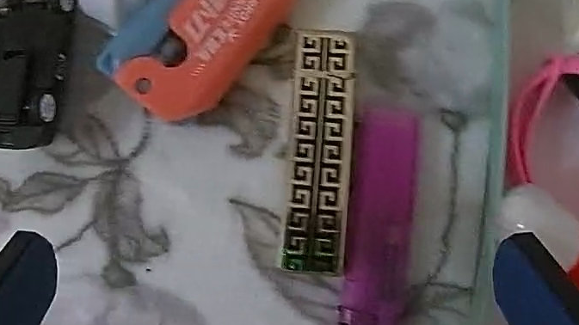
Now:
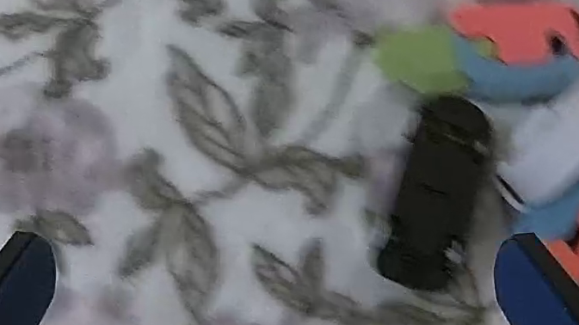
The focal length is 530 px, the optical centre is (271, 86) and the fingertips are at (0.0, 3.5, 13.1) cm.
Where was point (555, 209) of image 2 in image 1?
[133, 25]
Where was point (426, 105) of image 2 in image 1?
out of view
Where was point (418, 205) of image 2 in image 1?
[1, 72]
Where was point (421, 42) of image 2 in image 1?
out of view
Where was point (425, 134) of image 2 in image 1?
[7, 8]
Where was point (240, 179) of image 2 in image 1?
out of view
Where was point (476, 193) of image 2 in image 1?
[71, 43]
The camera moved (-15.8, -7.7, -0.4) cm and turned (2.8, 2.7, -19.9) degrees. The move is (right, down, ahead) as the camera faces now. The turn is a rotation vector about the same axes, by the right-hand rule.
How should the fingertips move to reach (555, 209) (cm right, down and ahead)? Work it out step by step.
Same point in image 1: (133, 25)
Lens distortion: too large to triangulate
Depth: about 18.0 cm
Right of the camera: about 11.0 cm
Down from the camera: about 4.7 cm
Offset = (right, down, depth) - fingertips = (11.0, 4.7, 18.0) - (0.0, 3.5, 13.1) = (11.0, 1.2, 4.9) cm
If I closed now, would that point be between the fingertips? no
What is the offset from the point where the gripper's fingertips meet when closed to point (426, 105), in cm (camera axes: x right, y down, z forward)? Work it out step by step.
Same point in image 1: out of view, so can't triangulate
Depth: about 19.9 cm
Right of the camera: about 6.0 cm
Down from the camera: about 0.7 cm
Offset = (right, down, depth) - fingertips = (6.0, 0.7, 19.9) - (0.0, 3.5, 13.1) = (6.0, -2.8, 6.8) cm
If I closed now, would that point be between the fingertips? no
